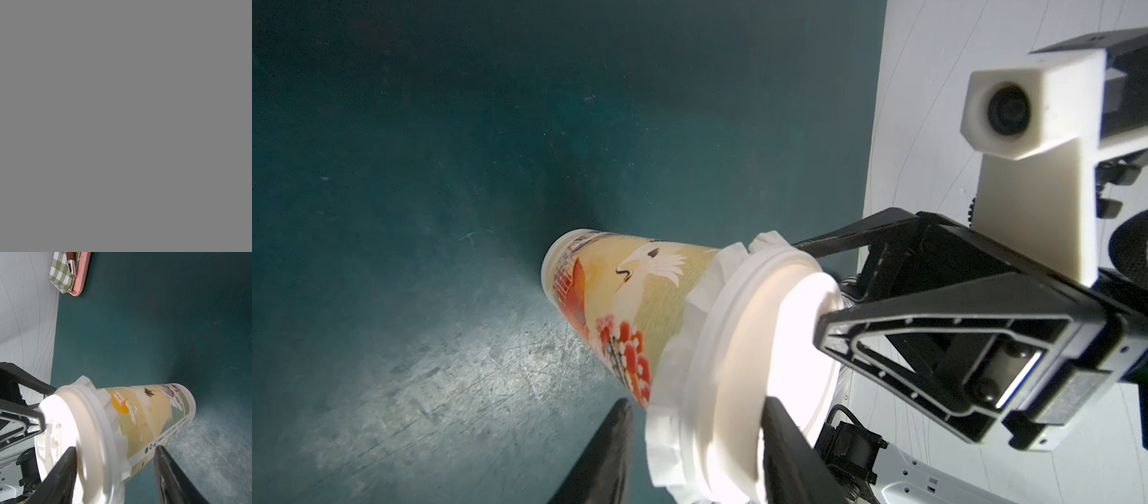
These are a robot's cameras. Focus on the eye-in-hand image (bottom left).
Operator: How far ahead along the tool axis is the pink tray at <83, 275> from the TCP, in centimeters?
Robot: Around 39.1 cm forward.
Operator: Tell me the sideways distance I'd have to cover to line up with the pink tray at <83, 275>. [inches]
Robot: About 3.0 in left, I think.
